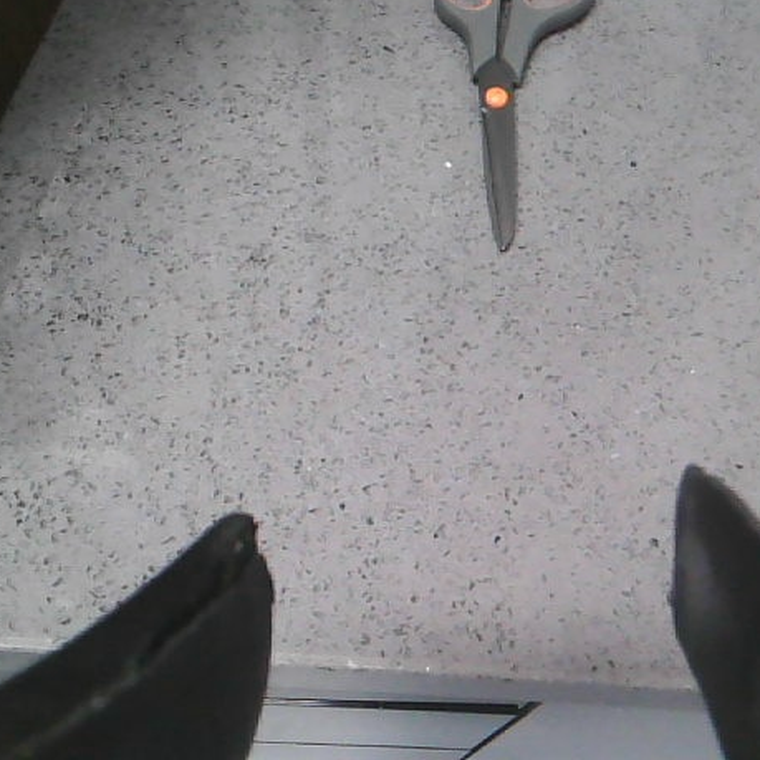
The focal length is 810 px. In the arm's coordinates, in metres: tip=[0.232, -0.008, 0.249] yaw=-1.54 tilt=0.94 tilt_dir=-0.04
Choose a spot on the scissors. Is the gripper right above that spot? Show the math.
Scissors: pixel (500, 30)
Going straight down, the gripper lands at: (432, 726)
Gap right in the image ~ 0.029 m
Gap up in the image ~ 0.304 m
Image right, in the arm's axes = (cos(yaw), sin(yaw)) = (cos(-1.54), sin(-1.54)) = (0.031, -1.000)
Image up, in the arm's axes = (-sin(yaw), cos(yaw)) = (1.000, 0.031)
Move = gap right * image right + gap up * image up = 0.029 * (0.031, -1.000) + 0.304 * (1.000, 0.031) = (0.305, -0.020) m
Target = tip + move = (0.232, -0.008) + (0.305, -0.020) = (0.537, -0.028) m
Length of the move = sqrt(0.305**2 + (-0.020)**2) = 0.306 m
Lined up (within 0.02 m)? 0.306 >= 0.02, so no
